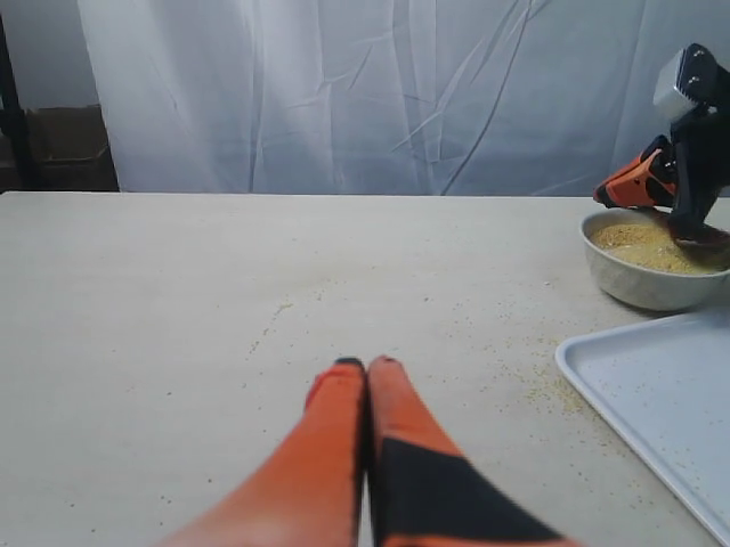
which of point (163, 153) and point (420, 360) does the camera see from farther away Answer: point (163, 153)
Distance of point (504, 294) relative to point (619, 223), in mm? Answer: roughly 138 mm
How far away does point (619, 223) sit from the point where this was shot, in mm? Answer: roughly 548 mm
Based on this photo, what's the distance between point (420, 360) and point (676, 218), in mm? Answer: roughly 244 mm
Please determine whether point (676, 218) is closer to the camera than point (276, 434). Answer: no
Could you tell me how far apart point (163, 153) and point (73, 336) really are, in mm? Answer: roughly 431 mm
